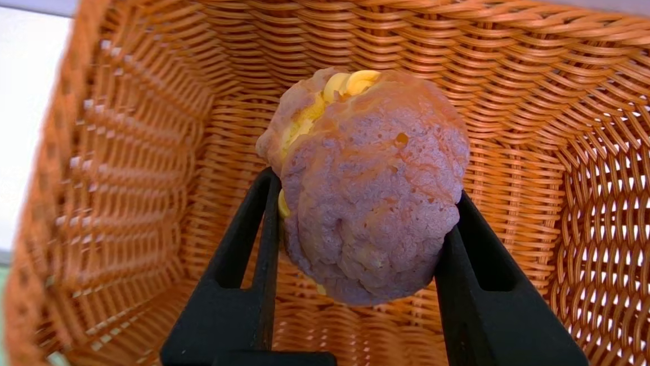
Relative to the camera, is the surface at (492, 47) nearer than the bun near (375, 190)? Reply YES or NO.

NO.

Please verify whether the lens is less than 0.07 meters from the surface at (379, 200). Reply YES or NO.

NO.

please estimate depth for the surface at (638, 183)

185 millimeters.

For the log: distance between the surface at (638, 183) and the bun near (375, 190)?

170 millimeters.

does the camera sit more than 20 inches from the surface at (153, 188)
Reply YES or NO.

NO.

